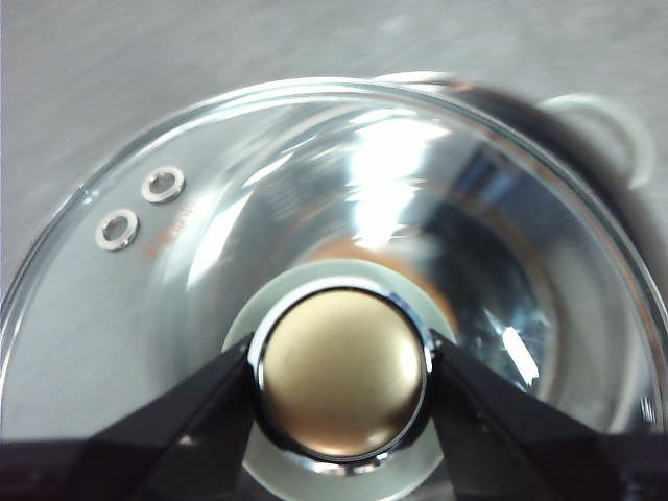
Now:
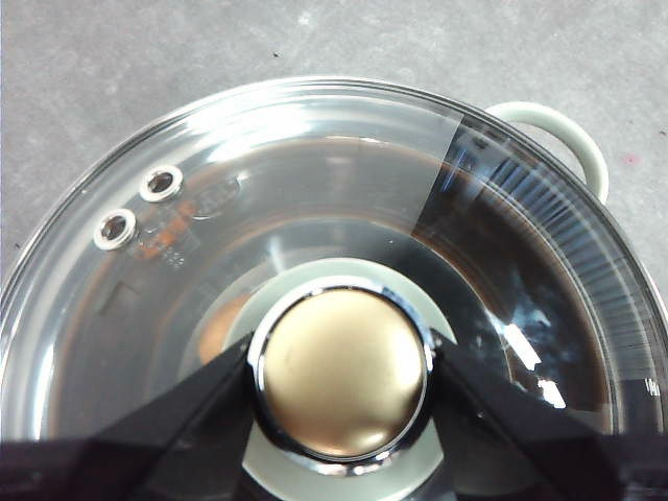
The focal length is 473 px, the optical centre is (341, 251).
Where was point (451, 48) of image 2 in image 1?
[519, 55]
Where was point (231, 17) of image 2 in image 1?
[329, 22]
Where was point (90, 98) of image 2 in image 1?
[210, 84]
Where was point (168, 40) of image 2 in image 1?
[276, 39]
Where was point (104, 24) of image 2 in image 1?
[224, 24]
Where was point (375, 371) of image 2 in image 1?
moved
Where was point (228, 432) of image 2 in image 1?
on the gripper
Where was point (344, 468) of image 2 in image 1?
moved
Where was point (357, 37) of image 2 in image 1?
[436, 42]
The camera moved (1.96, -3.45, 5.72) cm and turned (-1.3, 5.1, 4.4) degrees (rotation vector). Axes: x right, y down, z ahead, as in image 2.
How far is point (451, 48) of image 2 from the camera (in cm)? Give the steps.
Same point in image 1: (519, 55)
Lens distortion: small
Without the rotation = (519, 55) rotated by (1.3, -5.1, -4.4) degrees = (458, 37)
Disparity in y = 37 - 48 = -11 px
Pixels from centre = 37 - 251 = -214 px
Depth = (focal length * move down - pixels from centre * move ahead) / disparity = (473 * (-3.45) - (-214) * 5.72) / (-11) = (-1631.85 - (-1224.08)) / (-11) = -407.77 / (-11) = 37.1 cm
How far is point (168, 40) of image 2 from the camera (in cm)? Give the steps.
Same point in image 1: (276, 39)
Lens distortion: small
Without the rotation = (276, 39) rotated by (1.3, -5.1, -4.4) degrees = (214, 29)
Disparity in x = 214 - 168 = 46 px
Pixels from centre = 214 - 341 = -127 px
Depth = (focal length * move right - pixels from centre * move ahead) / disparity = (473 * 1.96 - (-127) * 5.72) / 46 = (927.08 - (-726.44)) / 46 = 1653.52 / 46 = 35.9 cm
